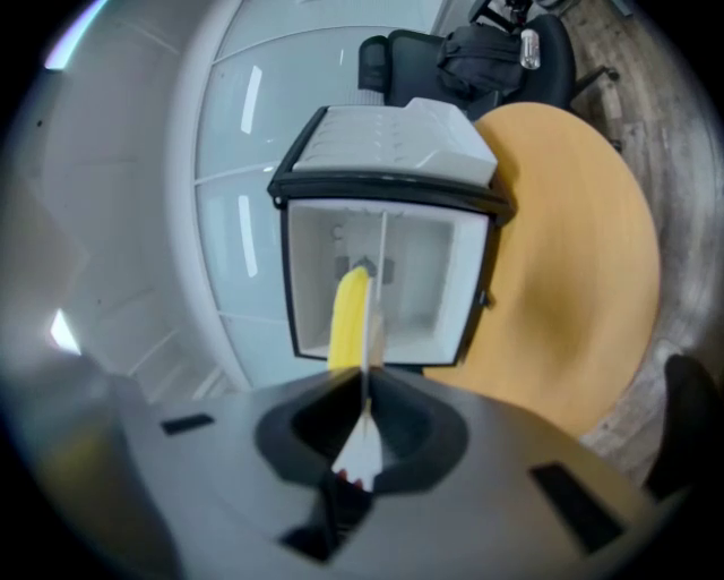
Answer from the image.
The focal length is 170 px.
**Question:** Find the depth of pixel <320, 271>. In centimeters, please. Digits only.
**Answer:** 52

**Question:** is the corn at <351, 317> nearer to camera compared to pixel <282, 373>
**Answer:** yep

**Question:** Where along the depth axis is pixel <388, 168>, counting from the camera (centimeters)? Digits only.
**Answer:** 25

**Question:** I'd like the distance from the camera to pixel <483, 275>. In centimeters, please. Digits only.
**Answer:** 33

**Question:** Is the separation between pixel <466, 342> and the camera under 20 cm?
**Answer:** nope

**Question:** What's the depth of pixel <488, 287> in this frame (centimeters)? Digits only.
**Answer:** 34

